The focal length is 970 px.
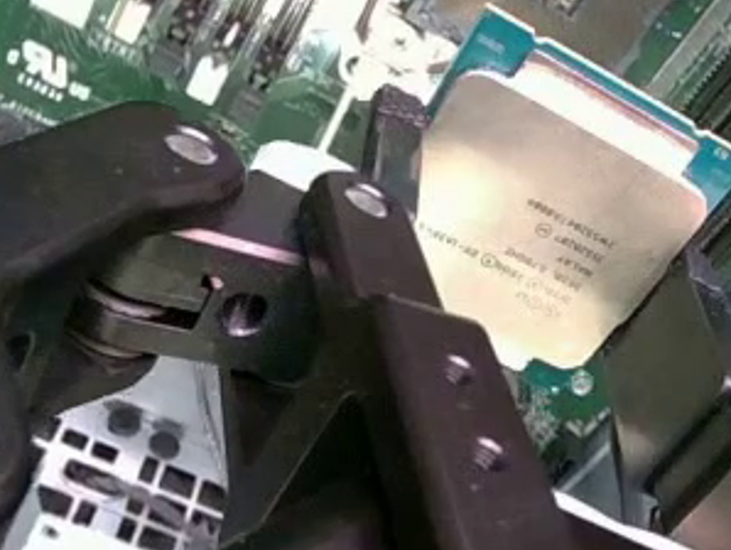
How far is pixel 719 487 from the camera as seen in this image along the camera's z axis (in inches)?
4.45

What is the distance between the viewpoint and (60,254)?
87 millimetres

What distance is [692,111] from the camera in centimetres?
22.9

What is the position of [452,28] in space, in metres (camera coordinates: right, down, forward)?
(0.020, -0.056, 0.222)

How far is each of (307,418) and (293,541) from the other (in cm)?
2.5

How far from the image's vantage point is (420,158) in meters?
0.131

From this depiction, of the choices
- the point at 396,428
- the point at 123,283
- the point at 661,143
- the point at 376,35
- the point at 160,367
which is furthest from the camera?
the point at 160,367

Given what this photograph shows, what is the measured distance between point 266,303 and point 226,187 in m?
0.013

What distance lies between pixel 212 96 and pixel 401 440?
160 millimetres

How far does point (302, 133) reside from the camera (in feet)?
0.810

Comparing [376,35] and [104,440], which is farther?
[104,440]

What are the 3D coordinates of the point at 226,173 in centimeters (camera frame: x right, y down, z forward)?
(-1.5, -1.1, 10.9)

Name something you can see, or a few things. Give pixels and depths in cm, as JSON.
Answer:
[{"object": "cpu", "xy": [567, 212], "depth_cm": 14.2}]

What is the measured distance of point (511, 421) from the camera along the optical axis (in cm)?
8.4

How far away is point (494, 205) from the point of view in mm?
143

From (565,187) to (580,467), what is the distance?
0.174 m

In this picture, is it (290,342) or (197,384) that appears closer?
(290,342)

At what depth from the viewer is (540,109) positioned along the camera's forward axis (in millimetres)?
135
